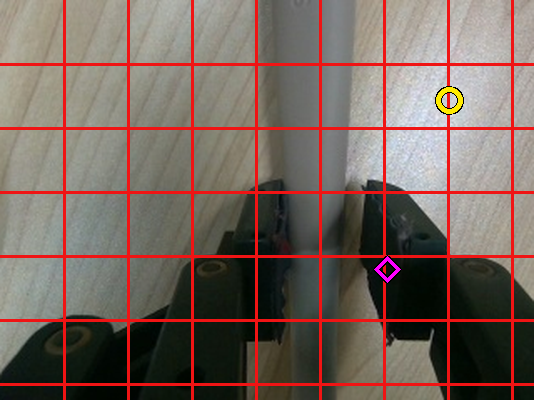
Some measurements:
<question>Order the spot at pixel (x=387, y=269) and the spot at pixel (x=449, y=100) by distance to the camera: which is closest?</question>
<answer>the spot at pixel (x=387, y=269)</answer>
